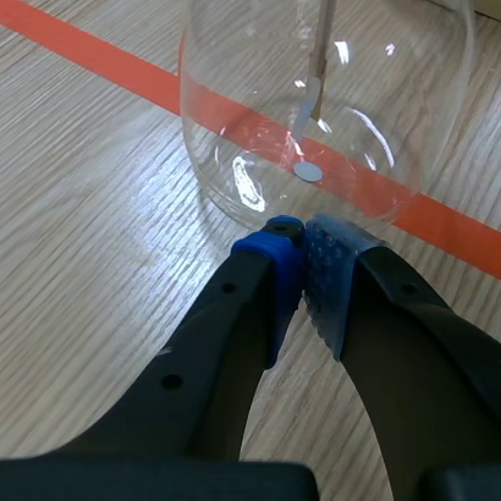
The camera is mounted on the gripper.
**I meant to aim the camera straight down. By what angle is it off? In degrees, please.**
approx. 28 deg

